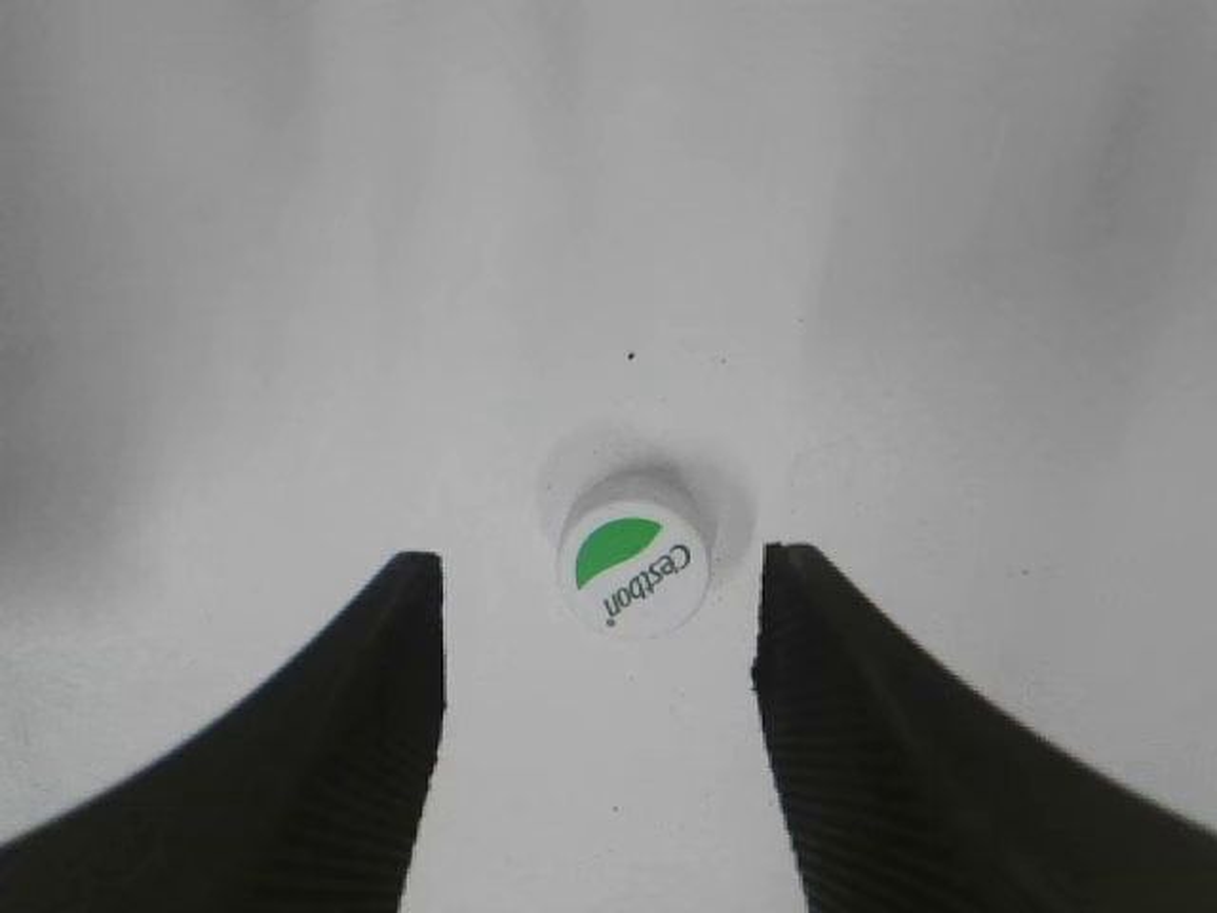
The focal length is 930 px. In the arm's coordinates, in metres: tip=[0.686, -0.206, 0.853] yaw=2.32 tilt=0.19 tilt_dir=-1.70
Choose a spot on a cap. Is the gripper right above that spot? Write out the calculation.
Cap: at (639, 556)
Going straight down, the gripper lands at: (638, 455)
Error right in the picture ≈ 0.001 m
Error up in the picture ≈ -0.018 m
Picture right, in the arm's axes = (cos(yaw), sin(yaw)) = (cos(2.32), sin(2.32)) = (-0.681, 0.732)
Picture up, in the arm's axes = (-sin(yaw), cos(yaw)) = (-0.732, -0.681)
Move = error right * picture right + error up * picture up = 0.001 * (-0.681, 0.732) + (-0.018) * (-0.732, -0.681) = (0.012, 0.013) m
Goal = tip + move = (0.686, -0.206) + (0.012, 0.013) = (0.698, -0.193) m
Length of the move = sqrt(0.012^2 + 0.013^2) = 0.018 m
Lined up (within 0.02 m)? 0.018 < 0.02, so yes
